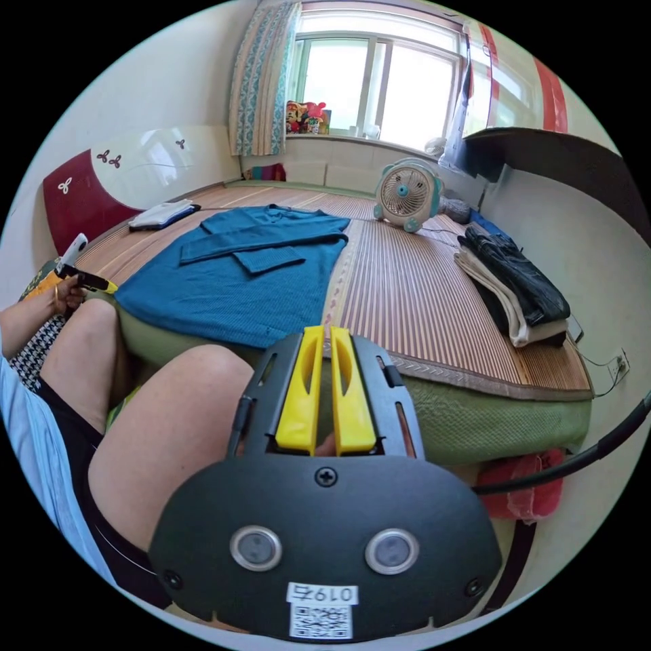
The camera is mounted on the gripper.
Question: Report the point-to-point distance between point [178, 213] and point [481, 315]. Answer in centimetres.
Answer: 218.4 cm

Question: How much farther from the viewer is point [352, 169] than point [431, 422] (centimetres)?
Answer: 183.5 cm

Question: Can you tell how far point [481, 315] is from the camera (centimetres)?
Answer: 59.8 cm

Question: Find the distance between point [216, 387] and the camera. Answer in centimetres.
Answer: 28.9 cm

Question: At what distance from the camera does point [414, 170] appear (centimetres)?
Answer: 95.3 cm

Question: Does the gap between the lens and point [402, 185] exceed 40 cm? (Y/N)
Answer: Y

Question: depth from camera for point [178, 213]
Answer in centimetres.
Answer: 115.0 cm

